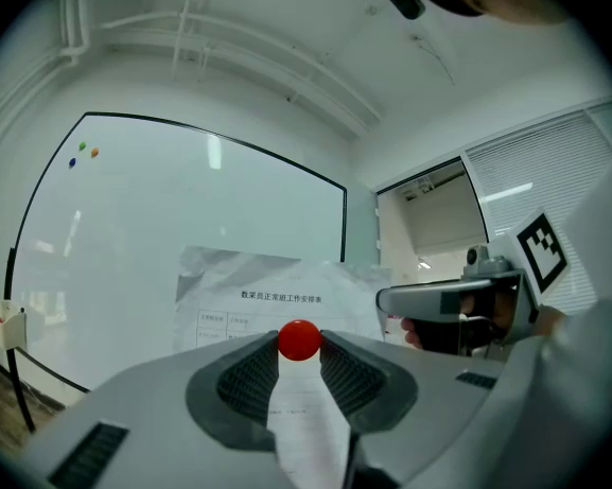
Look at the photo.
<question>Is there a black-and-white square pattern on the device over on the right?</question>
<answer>Yes, there is one.</answer>
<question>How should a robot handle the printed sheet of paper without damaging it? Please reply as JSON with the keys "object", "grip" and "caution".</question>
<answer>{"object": "printed sheet of paper", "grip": "pinch lightly near an edge", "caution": "move slowly so it doesn't tear or crease further"}</answer>
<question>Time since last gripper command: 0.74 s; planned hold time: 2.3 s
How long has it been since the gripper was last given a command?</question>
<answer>0.74 s</answer>
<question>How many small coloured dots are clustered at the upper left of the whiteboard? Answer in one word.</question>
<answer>Three</answer>
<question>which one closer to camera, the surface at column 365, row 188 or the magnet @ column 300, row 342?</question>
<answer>the magnet @ column 300, row 342</answer>
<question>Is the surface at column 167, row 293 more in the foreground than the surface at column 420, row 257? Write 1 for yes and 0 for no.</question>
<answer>1</answer>
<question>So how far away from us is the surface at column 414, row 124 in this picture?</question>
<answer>124 cm</answer>
